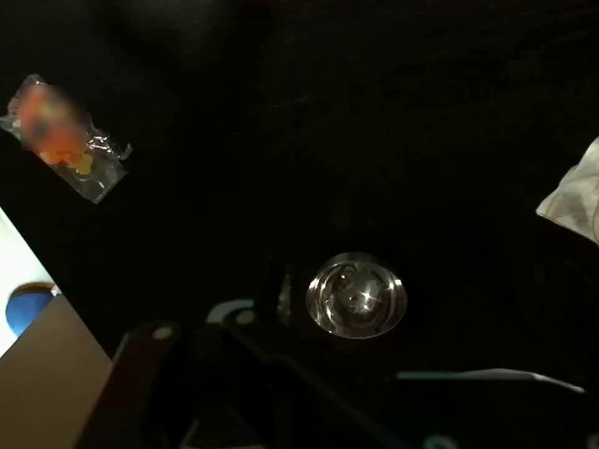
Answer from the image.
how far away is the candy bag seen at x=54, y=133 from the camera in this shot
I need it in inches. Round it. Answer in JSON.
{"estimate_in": 21}
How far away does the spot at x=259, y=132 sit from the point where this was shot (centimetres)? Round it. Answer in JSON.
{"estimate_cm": 51}
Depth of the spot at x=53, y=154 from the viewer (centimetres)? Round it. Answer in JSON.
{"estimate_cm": 55}
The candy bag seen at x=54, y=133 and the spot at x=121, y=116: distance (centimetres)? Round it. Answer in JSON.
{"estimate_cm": 8}
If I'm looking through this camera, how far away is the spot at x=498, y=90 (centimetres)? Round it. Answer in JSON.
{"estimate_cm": 46}
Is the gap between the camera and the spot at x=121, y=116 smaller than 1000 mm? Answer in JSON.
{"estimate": true}
